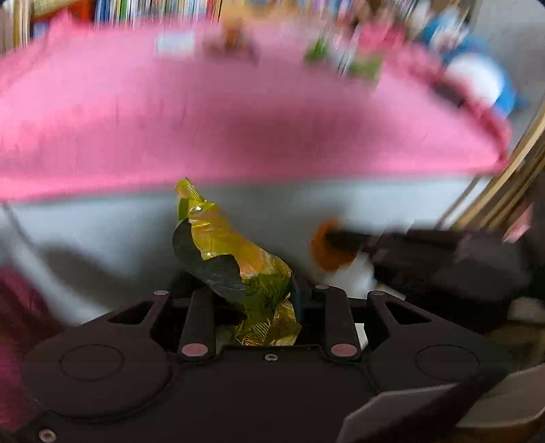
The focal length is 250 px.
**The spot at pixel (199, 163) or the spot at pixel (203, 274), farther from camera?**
It's the spot at pixel (199, 163).

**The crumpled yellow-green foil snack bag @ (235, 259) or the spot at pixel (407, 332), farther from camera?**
It's the crumpled yellow-green foil snack bag @ (235, 259).

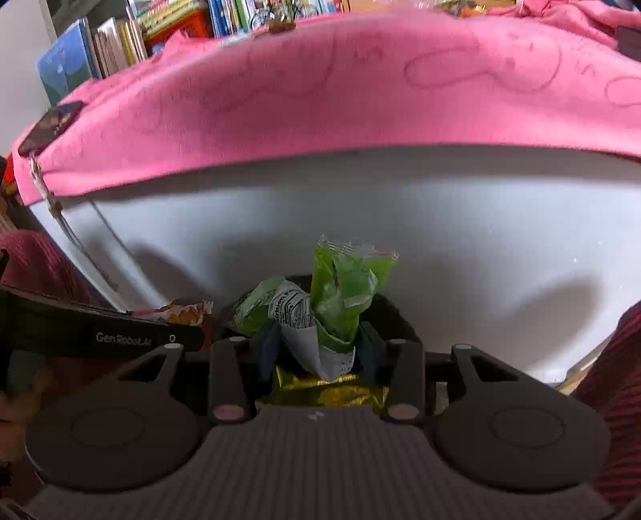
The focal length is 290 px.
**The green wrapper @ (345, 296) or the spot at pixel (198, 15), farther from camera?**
It's the spot at pixel (198, 15).

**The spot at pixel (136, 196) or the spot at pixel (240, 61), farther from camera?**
It's the spot at pixel (136, 196).

